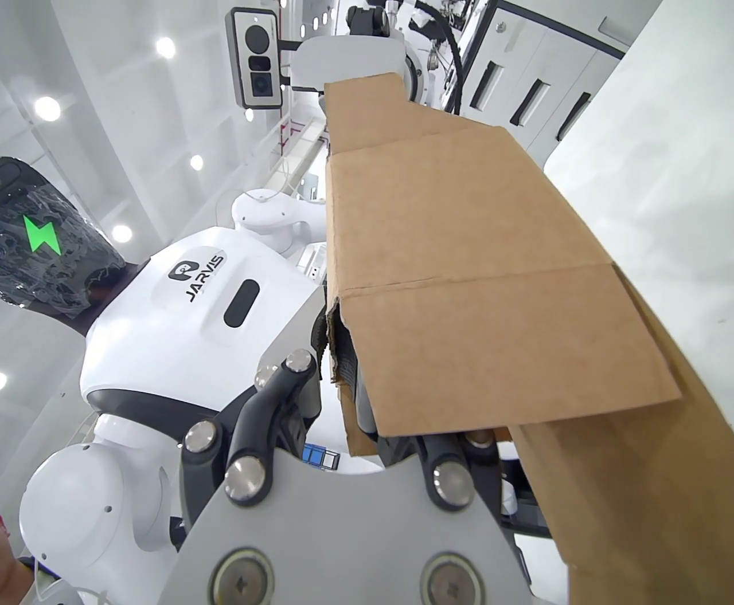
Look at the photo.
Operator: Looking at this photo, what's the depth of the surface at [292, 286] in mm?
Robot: 398 mm
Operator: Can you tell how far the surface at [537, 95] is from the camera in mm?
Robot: 645 mm
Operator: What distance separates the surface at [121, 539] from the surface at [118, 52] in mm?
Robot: 4954 mm
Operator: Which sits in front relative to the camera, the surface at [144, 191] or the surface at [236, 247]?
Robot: the surface at [236, 247]
